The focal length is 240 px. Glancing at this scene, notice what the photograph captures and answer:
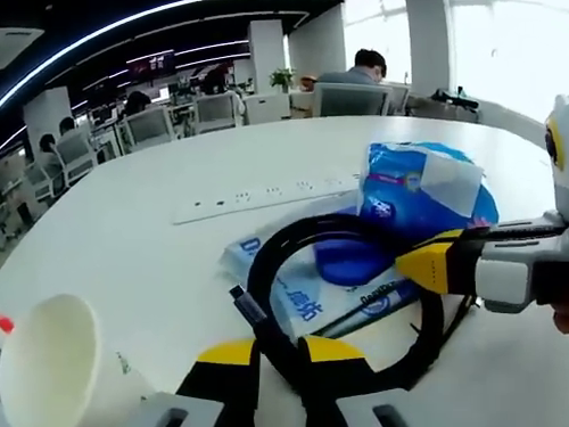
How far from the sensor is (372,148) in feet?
0.70

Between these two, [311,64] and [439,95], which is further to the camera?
[311,64]

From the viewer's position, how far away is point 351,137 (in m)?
0.59

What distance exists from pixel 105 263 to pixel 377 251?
0.958 feet

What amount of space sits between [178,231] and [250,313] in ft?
0.62

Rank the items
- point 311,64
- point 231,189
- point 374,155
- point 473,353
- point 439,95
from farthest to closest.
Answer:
1. point 311,64
2. point 439,95
3. point 231,189
4. point 374,155
5. point 473,353

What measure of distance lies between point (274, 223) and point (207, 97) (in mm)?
2831

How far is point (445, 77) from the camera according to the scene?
82.43 inches

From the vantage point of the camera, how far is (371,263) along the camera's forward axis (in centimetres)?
17.5

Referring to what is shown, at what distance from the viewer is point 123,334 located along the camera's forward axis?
145 millimetres

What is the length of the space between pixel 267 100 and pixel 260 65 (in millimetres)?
2598

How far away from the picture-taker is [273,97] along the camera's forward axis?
3064 mm

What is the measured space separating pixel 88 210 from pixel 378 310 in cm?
51.4

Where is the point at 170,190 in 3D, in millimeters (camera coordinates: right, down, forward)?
(-196, -41, 380)

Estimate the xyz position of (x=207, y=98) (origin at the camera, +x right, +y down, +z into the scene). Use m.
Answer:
(-0.915, -1.383, 2.551)

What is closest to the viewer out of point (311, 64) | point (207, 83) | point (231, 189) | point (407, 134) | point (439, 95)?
point (231, 189)

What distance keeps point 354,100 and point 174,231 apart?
1.43 meters

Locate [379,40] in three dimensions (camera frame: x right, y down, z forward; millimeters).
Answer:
(1619, -3010, 3121)

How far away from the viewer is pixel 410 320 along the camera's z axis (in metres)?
0.14

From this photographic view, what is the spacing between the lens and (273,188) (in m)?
0.34

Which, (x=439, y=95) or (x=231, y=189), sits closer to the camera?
(x=231, y=189)

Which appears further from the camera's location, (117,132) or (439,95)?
(117,132)

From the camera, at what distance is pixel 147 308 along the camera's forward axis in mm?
170
